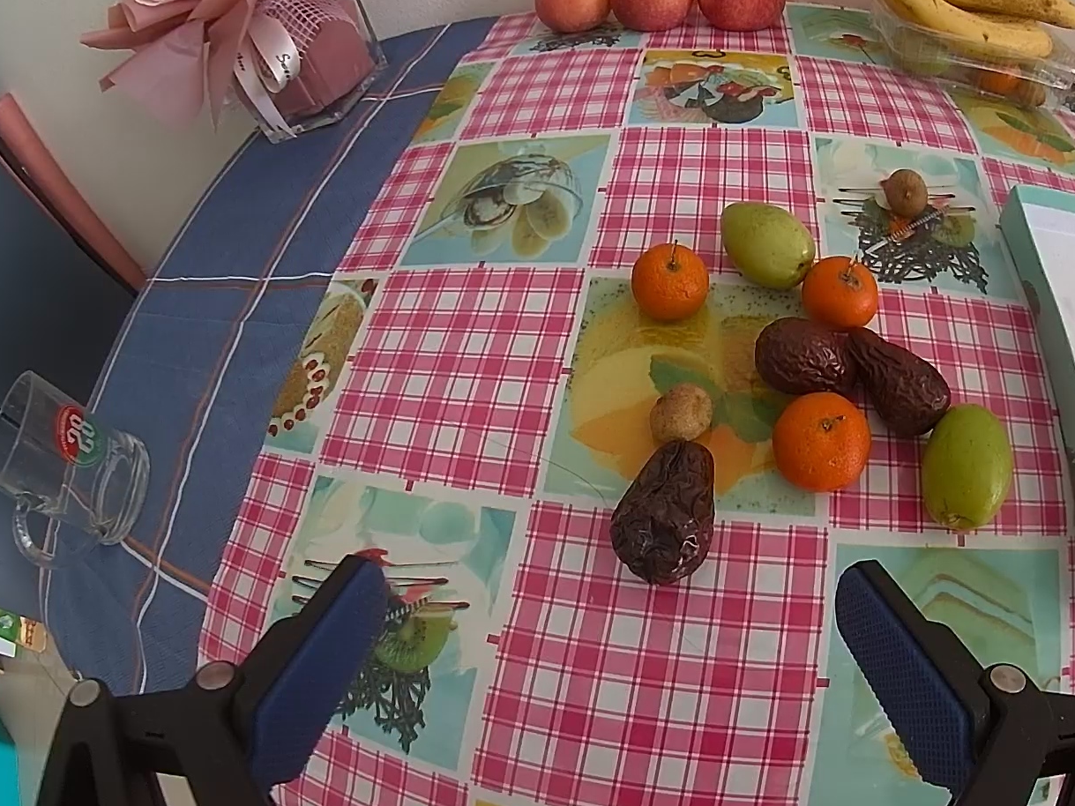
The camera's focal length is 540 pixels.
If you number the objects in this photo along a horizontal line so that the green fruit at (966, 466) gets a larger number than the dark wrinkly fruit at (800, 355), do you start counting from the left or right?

left

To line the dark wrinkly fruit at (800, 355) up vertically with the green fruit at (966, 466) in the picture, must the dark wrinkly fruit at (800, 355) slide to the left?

no

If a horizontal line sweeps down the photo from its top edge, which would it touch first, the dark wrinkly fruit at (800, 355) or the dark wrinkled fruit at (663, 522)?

the dark wrinkly fruit

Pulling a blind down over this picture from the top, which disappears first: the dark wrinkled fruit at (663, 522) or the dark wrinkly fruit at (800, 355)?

the dark wrinkly fruit

